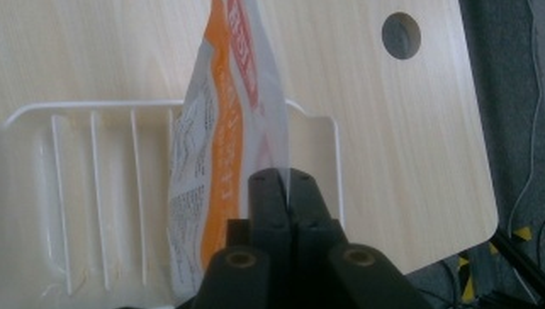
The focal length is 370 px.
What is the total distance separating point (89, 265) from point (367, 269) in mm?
291

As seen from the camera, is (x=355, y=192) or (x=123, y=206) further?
(x=355, y=192)

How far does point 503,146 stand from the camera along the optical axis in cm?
119.4

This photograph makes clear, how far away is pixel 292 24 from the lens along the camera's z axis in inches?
14.19

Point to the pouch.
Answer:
(219, 123)

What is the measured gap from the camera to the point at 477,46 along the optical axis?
3.830ft

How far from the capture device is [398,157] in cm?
39.9

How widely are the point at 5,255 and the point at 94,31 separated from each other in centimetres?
18.6

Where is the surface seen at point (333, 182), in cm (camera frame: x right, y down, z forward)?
(4.5, 2.1, 27.9)

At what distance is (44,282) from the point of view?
10.85 inches

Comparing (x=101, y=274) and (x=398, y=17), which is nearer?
(x=101, y=274)

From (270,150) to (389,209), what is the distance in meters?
0.310

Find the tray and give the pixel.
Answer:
(21, 216)

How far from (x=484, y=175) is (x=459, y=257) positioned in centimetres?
70.0

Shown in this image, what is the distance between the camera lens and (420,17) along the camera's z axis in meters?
0.412

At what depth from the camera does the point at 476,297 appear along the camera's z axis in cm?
105.1

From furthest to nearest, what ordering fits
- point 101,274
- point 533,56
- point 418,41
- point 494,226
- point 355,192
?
1. point 533,56
2. point 494,226
3. point 418,41
4. point 355,192
5. point 101,274

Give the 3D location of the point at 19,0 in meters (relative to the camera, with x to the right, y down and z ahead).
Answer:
(-0.201, -0.122, 0.282)

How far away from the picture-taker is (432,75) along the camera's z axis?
41.6 centimetres
